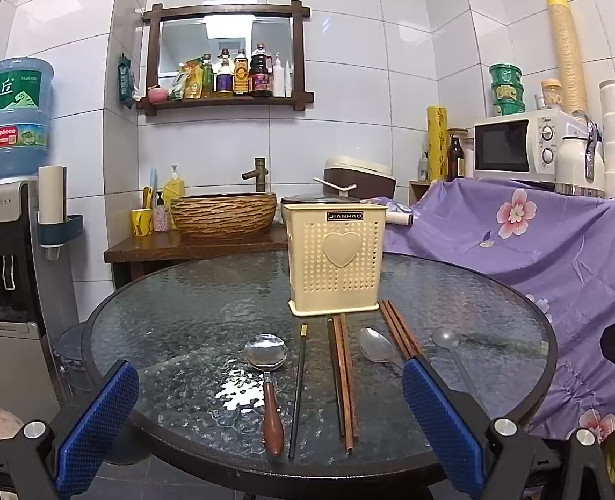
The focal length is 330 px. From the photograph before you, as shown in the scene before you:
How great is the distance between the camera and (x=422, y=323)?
0.447 meters

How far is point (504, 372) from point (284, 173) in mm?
1282

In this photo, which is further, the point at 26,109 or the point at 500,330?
the point at 26,109

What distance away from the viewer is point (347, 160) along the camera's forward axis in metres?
1.295

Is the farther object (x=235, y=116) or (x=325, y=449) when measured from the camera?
(x=235, y=116)

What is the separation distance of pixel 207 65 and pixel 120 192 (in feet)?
2.140

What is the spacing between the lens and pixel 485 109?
1203 millimetres

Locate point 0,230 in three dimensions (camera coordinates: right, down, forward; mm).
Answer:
(-847, -67, 620)

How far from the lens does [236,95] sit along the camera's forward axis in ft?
4.146

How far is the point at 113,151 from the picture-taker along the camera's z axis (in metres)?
0.992

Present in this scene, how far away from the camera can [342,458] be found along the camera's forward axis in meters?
0.207

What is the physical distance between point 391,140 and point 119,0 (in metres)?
1.366

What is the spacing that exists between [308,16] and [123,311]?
5.008 feet

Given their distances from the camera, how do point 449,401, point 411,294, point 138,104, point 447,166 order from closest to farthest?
point 449,401 < point 411,294 < point 138,104 < point 447,166

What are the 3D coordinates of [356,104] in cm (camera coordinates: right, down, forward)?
(24.5, -69.2, 145.5)

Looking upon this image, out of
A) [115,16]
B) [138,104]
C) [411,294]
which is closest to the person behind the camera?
[411,294]

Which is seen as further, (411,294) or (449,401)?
(411,294)

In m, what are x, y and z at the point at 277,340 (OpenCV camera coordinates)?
(-0.031, 0.099, 0.350)

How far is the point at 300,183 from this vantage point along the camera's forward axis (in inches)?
58.08

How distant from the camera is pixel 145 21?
1.139 meters

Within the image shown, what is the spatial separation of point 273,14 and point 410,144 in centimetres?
92.3

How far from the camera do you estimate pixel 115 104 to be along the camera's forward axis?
0.974 m

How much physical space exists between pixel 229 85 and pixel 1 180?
96.0cm
